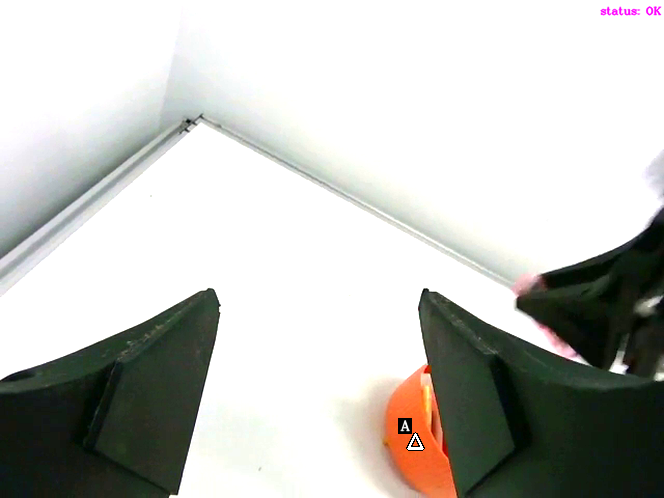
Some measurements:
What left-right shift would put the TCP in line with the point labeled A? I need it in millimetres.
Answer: right: 90 mm
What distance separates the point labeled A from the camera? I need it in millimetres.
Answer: 419 mm
